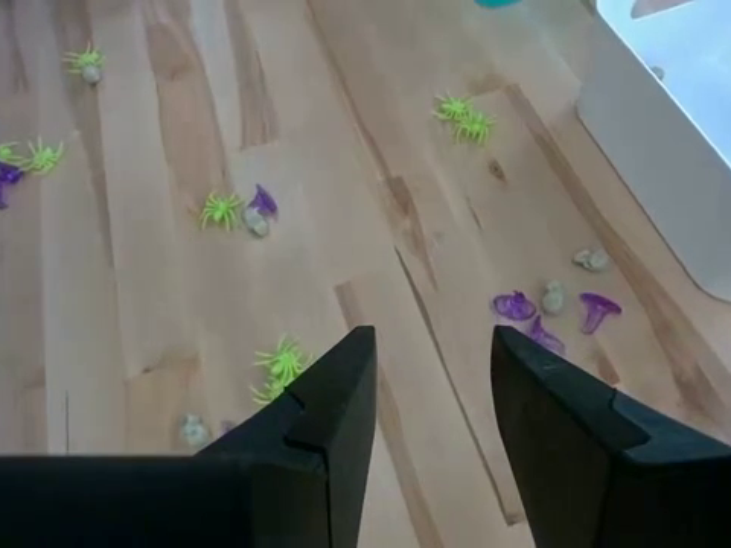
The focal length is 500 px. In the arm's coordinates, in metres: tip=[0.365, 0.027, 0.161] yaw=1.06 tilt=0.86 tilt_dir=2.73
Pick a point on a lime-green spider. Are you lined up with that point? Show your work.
Lime-green spider: pixel (220, 206)
Going straight down, the gripper lands at: (454, 457)
Offset right in the image ≈ -0.150 m
Offset up in the image ≈ 0.159 m
Image right, in the arm's axes = (cos(yaw), sin(yaw)) = (cos(1.06), sin(1.06)) = (0.489, 0.872)
Image up, in the arm's axes = (-sin(yaw), cos(yaw)) = (-0.872, 0.489)
Move = offset right × image right + offset up × image up = -0.150 × (0.489, 0.872) + 0.159 × (-0.872, 0.489) = (-0.212, -0.053) m
New position = tip + move = (0.365, 0.027) + (-0.212, -0.053) = (0.153, -0.026) m
Distance to move = √((-0.212)² + (-0.053)²) = 0.219 m
Lined up (within 0.02 m)? 0.219 ≥ 0.02, so no
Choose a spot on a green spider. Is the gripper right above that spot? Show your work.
Green spider: pixel (472, 128)
Going straight down, the gripper lands at: (454, 457)
Offset right in the image ≈ 0.023 m
Offset up in the image ≈ 0.218 m
Image right, in the arm's axes = (cos(yaw), sin(yaw)) = (cos(1.06), sin(1.06)) = (0.489, 0.872)
Image up, in the arm's axes = (-sin(yaw), cos(yaw)) = (-0.872, 0.489)
Move = offset right × image right + offset up × image up = 0.023 × (0.489, 0.872) + 0.218 × (-0.872, 0.489) = (-0.179, 0.127) m
New position = tip + move = (0.365, 0.027) + (-0.179, 0.127) = (0.186, 0.154) m
Distance to move = √((-0.179)² + 0.127²) = 0.219 m
Lined up (within 0.02 m)? 0.219 ≥ 0.02, so no
